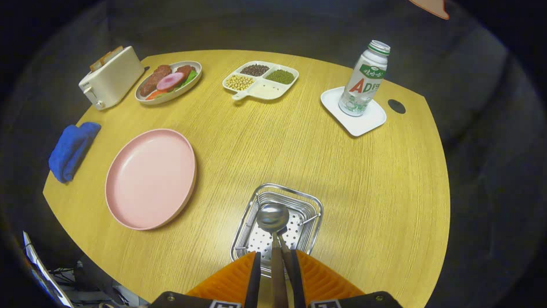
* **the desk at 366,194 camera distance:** 28.4 centimeters
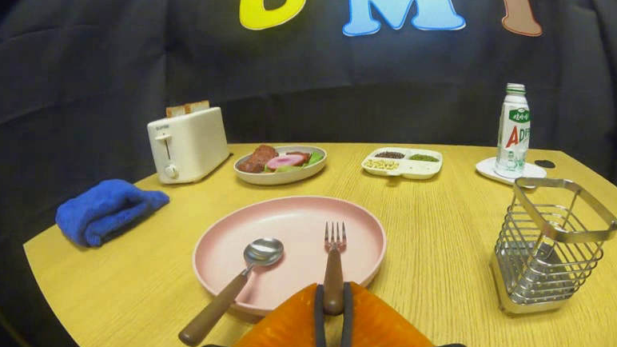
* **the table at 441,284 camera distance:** 20.0 centimeters
